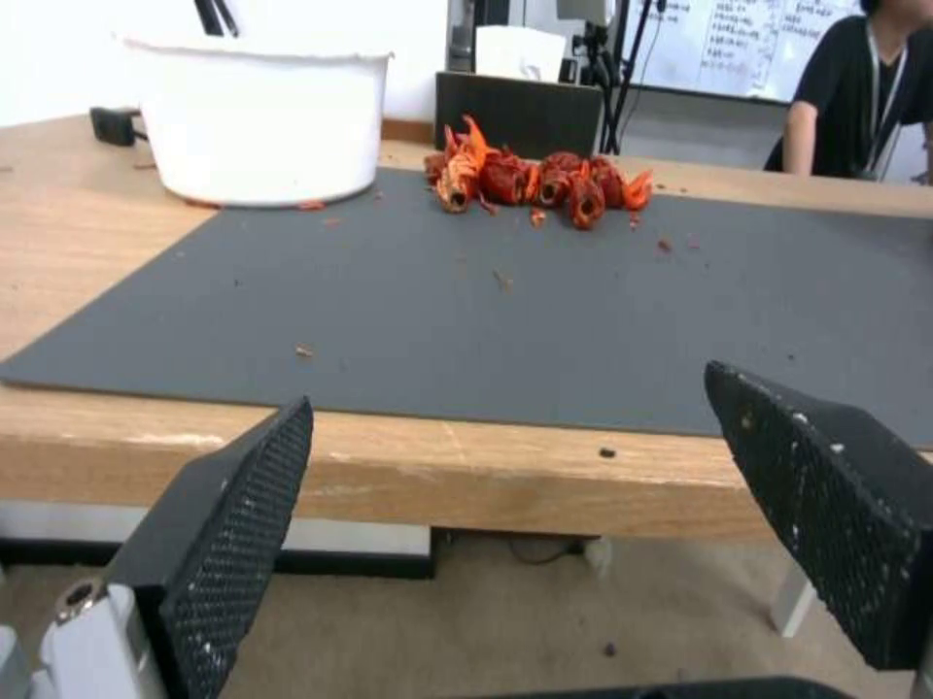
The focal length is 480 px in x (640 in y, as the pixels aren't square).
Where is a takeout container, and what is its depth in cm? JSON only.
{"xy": [254, 122], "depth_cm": 33.9}
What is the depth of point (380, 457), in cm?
16.7
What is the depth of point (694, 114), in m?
2.715
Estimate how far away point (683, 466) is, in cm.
17.4
